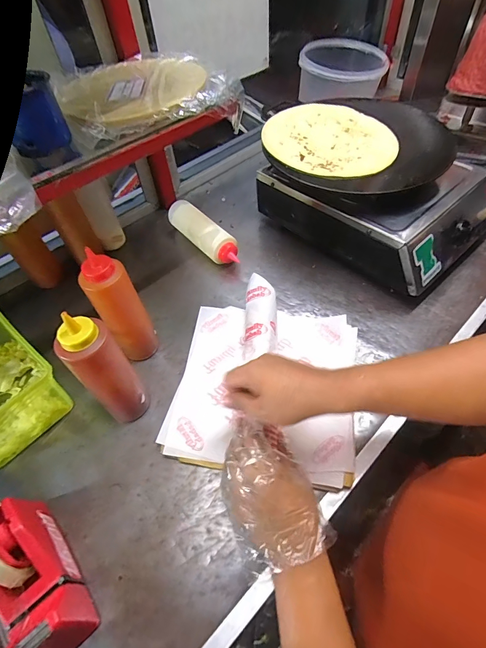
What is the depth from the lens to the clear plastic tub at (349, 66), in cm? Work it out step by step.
Edge pixels: (298, 64), (389, 64)
Real size parallel to the image plane ≈ 22.7 cm
Apparent size = 389 - 298 = 91 px
Focal length ≈ 350 px
Distance = focal length · real size / apparent size = 350 · 22.7 / 91 = 87.3 cm
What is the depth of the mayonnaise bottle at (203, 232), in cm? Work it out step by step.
Edge pixels: (170, 206), (239, 262)
Real size parallel to the image plane ≈ 18.2 cm
Apparent size = √((239 - 170)² + (262 - 206)²) = 89 px
Distance = focal length · real size / apparent size = 350 · 18.2 / 89 = 71.6 cm
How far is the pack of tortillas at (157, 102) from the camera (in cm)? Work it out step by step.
Edge pixels: (61, 111), (241, 83)
Real size parallel to the image plane ≈ 26.3 cm
Apparent size = √((241 - 61)² + (111 - 83)²) = 182 px
Distance = focal length · real size / apparent size = 350 · 26.3 / 182 = 50.6 cm
